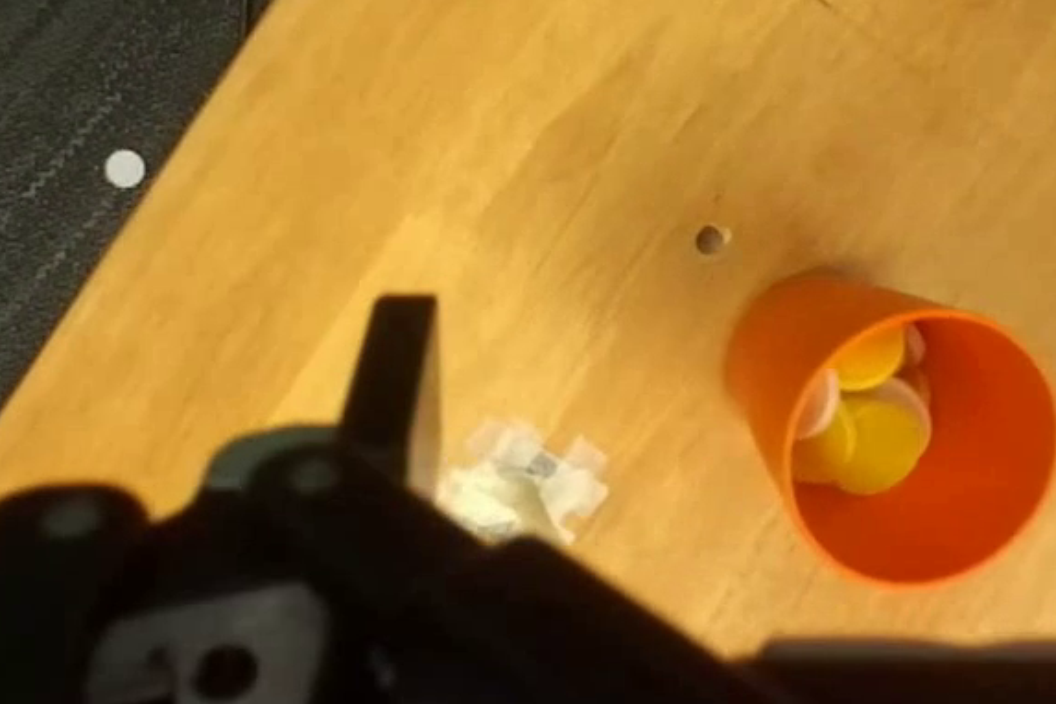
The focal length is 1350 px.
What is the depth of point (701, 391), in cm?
43.3
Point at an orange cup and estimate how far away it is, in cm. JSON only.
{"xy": [916, 533], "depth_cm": 37.8}
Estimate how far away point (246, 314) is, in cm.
40.6
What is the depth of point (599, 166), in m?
0.415
